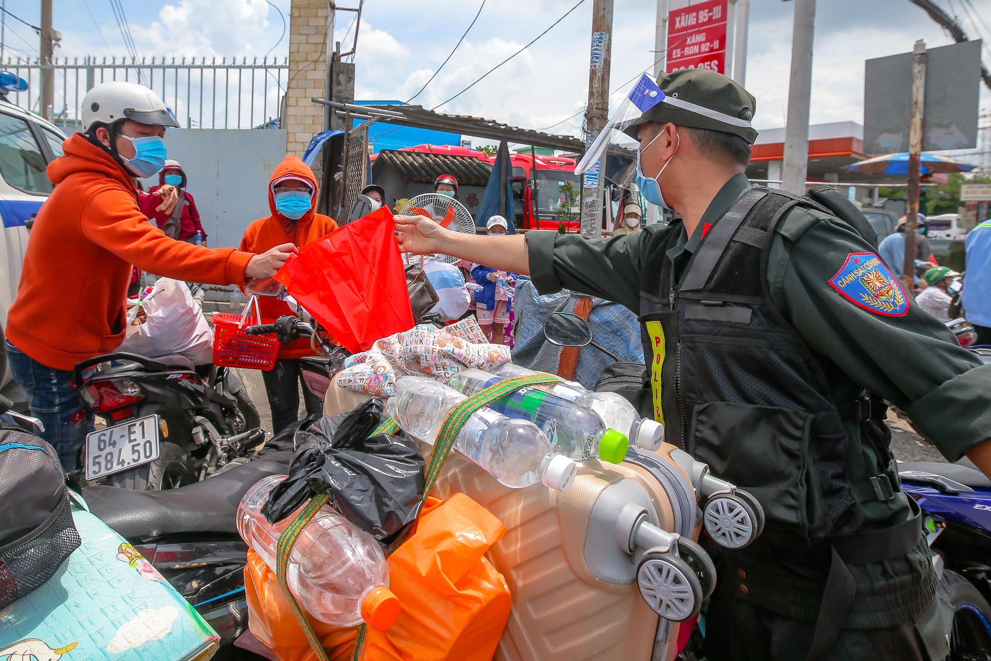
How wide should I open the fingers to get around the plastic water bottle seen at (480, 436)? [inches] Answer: roughly 3.2 inches
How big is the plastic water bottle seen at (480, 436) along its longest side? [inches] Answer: roughly 11.6 inches
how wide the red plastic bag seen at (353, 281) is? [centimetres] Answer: roughly 30.6 centimetres
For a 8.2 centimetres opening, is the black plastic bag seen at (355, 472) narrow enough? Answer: no
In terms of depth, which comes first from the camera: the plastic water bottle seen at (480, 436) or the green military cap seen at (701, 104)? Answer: the plastic water bottle
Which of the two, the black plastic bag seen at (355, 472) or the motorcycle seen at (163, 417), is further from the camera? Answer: the motorcycle
